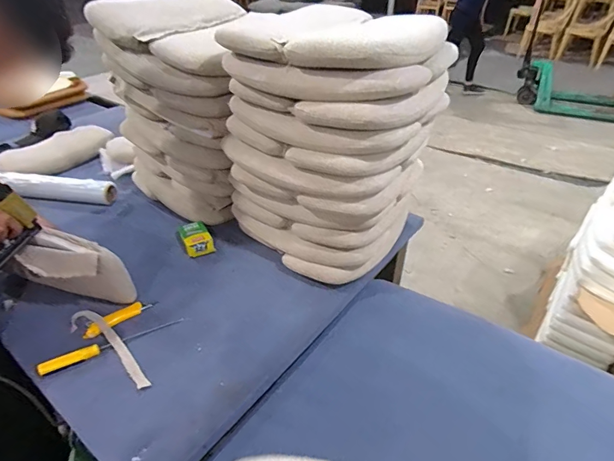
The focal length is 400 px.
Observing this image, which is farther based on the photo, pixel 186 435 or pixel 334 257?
pixel 334 257

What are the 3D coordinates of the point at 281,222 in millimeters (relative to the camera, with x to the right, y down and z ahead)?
(-70, -23, 1084)

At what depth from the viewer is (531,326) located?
174.0 centimetres

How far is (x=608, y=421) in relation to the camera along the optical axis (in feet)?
2.653

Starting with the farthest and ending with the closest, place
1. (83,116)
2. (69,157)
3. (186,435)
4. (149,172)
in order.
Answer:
1. (83,116)
2. (69,157)
3. (149,172)
4. (186,435)

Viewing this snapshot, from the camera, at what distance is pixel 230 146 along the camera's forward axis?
1.041 m

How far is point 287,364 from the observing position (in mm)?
911

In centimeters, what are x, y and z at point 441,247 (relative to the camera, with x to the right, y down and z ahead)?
(83.6, 10.7, 248.1)

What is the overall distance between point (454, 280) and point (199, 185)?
1.603 meters

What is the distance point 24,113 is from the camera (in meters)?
2.363

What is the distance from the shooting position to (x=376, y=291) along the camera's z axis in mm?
1120

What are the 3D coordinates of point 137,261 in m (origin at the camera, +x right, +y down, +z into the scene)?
(-0.486, 0.090, 1.148)

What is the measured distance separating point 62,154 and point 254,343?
141.4cm

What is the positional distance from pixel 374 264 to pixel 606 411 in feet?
1.921

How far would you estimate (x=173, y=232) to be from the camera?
126.8cm

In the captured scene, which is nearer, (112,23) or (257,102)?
(257,102)

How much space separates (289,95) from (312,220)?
0.309m

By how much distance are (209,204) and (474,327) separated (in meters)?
0.843

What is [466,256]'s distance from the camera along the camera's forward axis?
243.7 cm

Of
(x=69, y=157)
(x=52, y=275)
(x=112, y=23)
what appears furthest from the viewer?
(x=69, y=157)

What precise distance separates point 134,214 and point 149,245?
229mm

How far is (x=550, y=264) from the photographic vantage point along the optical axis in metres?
2.228

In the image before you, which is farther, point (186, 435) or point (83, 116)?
point (83, 116)
